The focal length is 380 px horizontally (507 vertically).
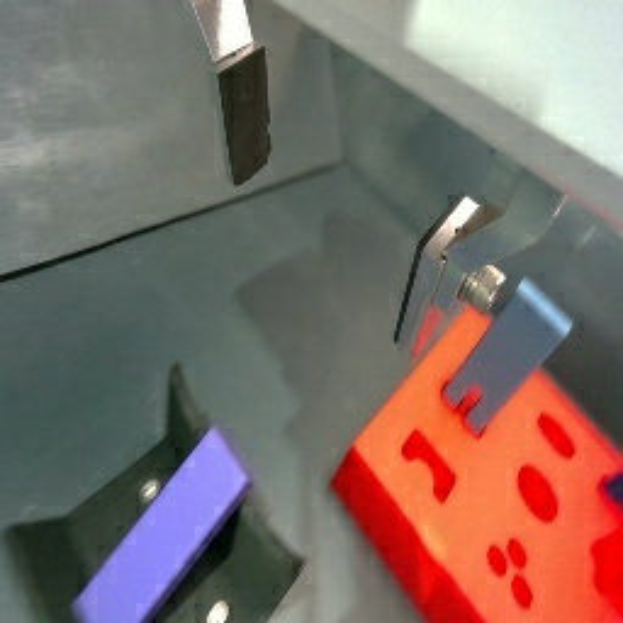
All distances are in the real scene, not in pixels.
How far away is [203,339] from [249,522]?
16.2 cm

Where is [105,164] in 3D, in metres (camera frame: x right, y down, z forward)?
(-0.192, -0.107, 0.365)

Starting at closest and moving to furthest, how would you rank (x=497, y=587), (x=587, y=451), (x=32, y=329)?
(x=497, y=587), (x=32, y=329), (x=587, y=451)

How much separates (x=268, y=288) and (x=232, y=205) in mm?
110

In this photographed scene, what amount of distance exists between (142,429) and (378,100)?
18.68 inches

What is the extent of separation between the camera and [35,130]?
0.33m

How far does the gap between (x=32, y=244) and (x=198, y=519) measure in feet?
0.81

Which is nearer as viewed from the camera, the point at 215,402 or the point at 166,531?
the point at 166,531

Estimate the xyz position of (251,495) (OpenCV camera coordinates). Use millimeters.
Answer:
(-40, 105, 289)

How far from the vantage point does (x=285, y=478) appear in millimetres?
305

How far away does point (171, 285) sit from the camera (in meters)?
0.37

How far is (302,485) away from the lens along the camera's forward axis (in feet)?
1.00

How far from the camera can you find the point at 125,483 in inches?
10.12

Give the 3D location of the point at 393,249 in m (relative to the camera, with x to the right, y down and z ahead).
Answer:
(0.124, -0.065, 0.534)

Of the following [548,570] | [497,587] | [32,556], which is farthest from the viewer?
[548,570]

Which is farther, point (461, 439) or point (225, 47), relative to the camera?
point (461, 439)

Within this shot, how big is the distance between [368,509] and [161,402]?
0.572 ft

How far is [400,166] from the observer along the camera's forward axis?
0.57 meters

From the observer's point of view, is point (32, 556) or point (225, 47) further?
point (32, 556)

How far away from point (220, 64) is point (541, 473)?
0.35 metres

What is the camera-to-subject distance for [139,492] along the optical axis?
0.839 ft

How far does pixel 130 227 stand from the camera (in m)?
0.38

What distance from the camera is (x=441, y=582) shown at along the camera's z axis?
257 mm
